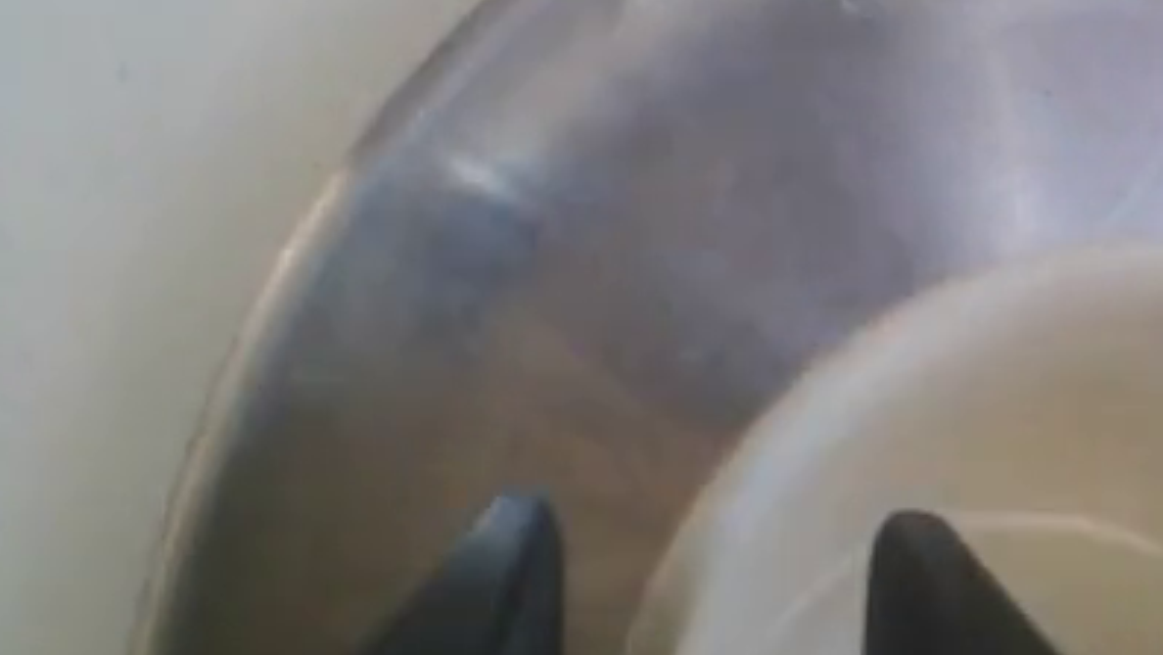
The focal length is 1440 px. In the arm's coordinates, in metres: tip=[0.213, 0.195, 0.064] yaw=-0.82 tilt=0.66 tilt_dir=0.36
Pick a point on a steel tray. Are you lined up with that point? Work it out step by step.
Steel tray: at (900, 89)
Going straight down, the gripper lands at: (580, 611)
Error right in the picture ≈ 0.041 m
Error up in the picture ≈ 0.069 m
Picture right, in the arm's axes = (cos(yaw), sin(yaw)) = (cos(-0.82), sin(-0.82)) = (0.682, -0.731)
Picture up, in the arm's axes = (-sin(yaw), cos(yaw)) = (0.731, 0.682)
Move = error right × picture right + error up × picture up = 0.041 × (0.682, -0.731) + 0.069 × (0.731, 0.682) = (0.078, 0.017) m
Goal = tip + move = (0.213, 0.195) + (0.078, 0.017) = (0.291, 0.212) m
Distance to move = √(0.078² + 0.017²) = 0.080 m
Lined up (within 0.02 m)? 0.080 ≥ 0.02, so no
